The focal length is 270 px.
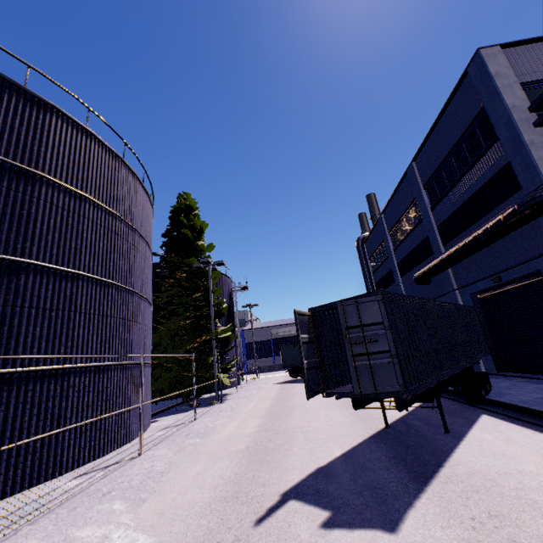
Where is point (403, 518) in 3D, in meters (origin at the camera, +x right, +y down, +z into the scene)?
(2.00, 3.75, 4.12)

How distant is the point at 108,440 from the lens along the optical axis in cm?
936

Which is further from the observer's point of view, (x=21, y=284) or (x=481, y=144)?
(x=481, y=144)

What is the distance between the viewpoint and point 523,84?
1234 cm

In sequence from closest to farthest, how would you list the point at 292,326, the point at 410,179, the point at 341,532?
the point at 341,532 < the point at 410,179 < the point at 292,326

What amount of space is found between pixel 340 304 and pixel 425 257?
17.6 meters

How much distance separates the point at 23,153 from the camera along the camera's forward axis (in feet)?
28.8

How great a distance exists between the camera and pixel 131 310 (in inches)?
468

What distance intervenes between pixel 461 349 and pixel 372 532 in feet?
27.1

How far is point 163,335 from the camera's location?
2055 centimetres

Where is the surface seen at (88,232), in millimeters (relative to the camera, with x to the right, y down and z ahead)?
(-6850, -1446, 10172)

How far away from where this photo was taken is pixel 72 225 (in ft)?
31.6

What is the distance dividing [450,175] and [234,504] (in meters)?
19.5

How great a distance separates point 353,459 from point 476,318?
37.1 feet

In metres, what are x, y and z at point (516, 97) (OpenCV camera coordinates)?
(10.76, -7.67, 11.94)

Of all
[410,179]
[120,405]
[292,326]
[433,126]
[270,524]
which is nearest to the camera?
[270,524]

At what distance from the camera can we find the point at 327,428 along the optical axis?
9328 millimetres

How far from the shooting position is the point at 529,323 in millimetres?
12977

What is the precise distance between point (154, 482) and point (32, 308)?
5969 millimetres

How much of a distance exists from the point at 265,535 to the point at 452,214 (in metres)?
18.7

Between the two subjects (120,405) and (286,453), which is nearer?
(286,453)

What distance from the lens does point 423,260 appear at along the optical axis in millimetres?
21266
